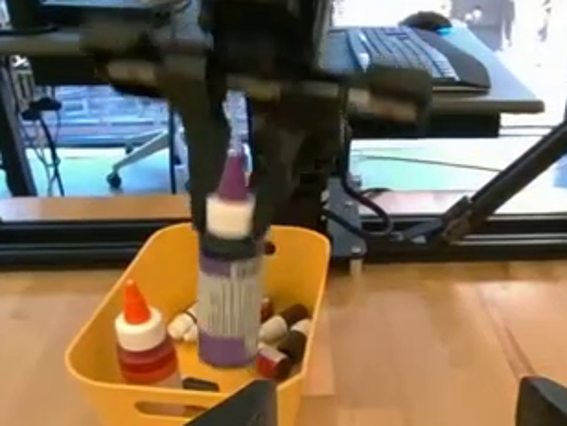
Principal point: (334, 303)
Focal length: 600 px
Hey, could you tell me where the purple-capped bottle sits relative to the gripper camera? Give me x, y, z in cm, with the axes defined as x right, y down, z forward. (-5.5, -2.7, 30.9)
